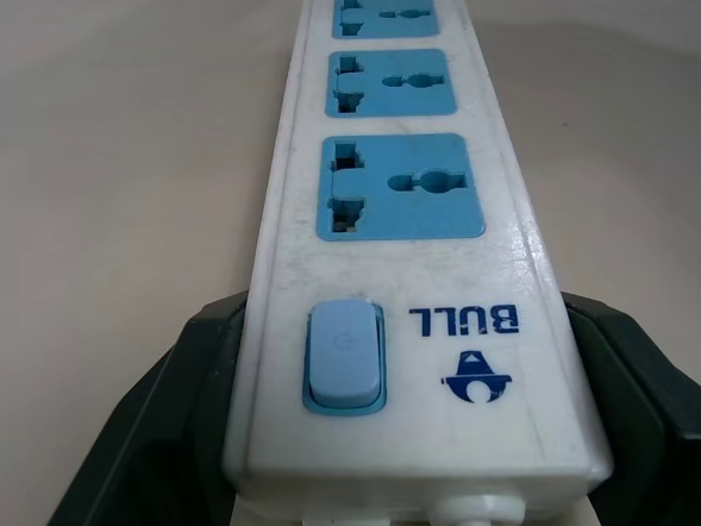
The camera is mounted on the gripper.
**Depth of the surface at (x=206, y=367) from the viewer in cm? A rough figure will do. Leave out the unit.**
7

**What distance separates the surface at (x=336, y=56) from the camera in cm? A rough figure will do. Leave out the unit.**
13

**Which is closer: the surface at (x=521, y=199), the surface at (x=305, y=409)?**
surface at (x=305, y=409)

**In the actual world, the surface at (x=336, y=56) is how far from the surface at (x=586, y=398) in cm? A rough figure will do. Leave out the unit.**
11

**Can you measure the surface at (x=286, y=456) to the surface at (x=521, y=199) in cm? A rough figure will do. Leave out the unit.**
7

